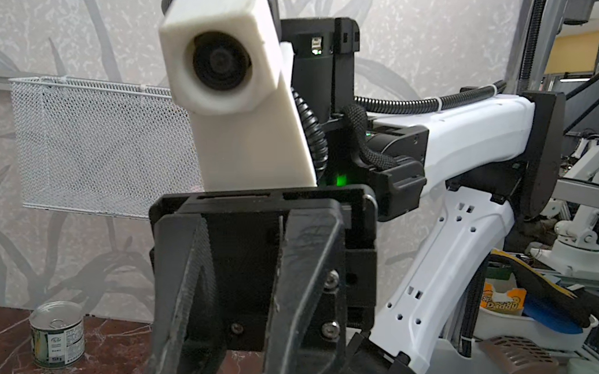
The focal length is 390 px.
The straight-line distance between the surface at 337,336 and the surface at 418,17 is 0.629 metres.
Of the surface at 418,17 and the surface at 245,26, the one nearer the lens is the surface at 245,26.
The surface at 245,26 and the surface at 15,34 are 0.684 metres apart.
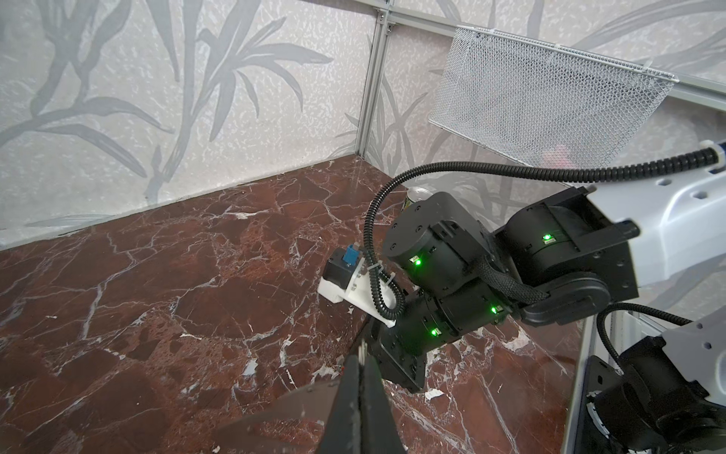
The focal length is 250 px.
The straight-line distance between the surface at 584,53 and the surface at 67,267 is 0.907 metres.
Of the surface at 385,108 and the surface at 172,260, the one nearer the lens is the surface at 172,260.
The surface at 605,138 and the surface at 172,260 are 0.798 metres apart.
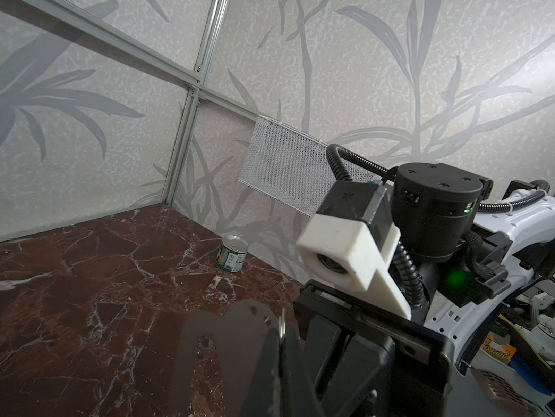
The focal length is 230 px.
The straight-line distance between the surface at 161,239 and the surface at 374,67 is 0.713 metres.
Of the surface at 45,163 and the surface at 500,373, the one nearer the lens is the surface at 45,163.
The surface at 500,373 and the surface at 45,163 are 1.210 metres apart.
